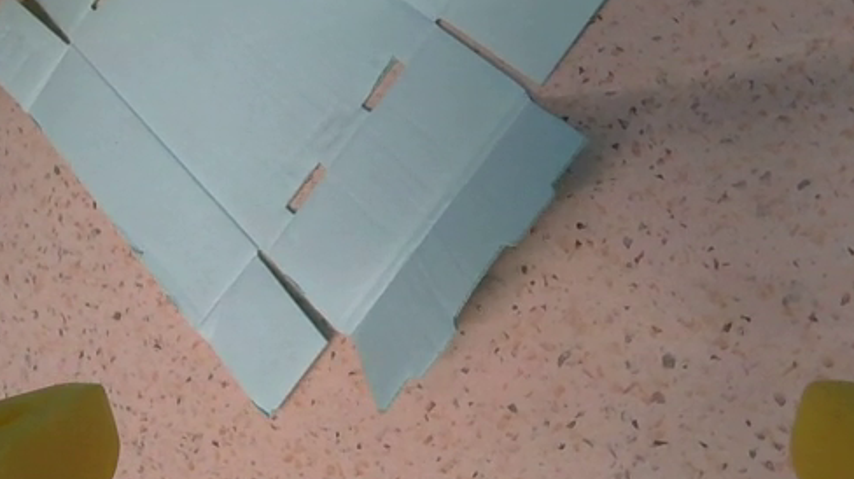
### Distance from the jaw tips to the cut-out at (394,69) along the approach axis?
It's 15.8 centimetres.

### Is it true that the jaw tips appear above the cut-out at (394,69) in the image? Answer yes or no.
No.

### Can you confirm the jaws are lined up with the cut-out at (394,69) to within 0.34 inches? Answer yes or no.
No

